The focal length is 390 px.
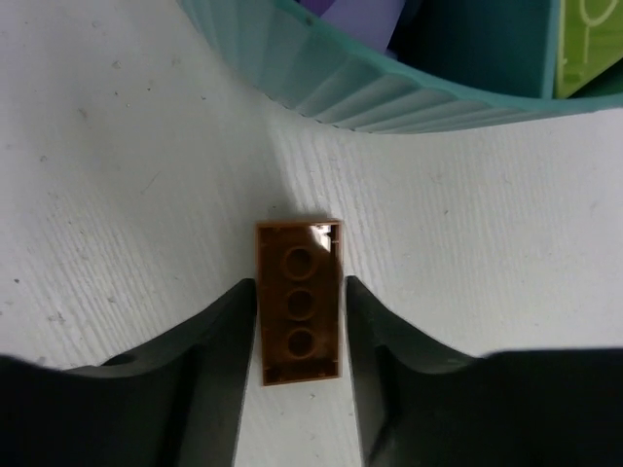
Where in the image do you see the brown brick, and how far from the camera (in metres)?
(299,302), 0.146 metres

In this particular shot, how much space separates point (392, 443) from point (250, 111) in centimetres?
11.6

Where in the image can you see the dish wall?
(331, 84)

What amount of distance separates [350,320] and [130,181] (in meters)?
0.091

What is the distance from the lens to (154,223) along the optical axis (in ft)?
0.461

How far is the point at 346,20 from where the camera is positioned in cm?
8.5

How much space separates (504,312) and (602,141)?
0.287ft

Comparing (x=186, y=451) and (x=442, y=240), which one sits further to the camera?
(x=442, y=240)

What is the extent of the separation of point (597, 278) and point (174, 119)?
0.659 ft

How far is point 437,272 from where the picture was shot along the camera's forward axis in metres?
0.166

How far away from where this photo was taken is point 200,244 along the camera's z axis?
0.145 meters

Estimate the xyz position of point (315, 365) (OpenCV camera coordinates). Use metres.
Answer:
(0.001, 0.051, 0.151)

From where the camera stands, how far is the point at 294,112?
0.465 ft

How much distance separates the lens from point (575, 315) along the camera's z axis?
18.4cm

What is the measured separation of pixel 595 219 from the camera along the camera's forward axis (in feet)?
0.577

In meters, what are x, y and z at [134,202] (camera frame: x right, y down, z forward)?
(-0.064, -0.012, 0.138)

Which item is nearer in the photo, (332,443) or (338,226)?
(338,226)

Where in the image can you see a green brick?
[590,39]

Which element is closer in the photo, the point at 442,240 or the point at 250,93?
the point at 250,93

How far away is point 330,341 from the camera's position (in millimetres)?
151
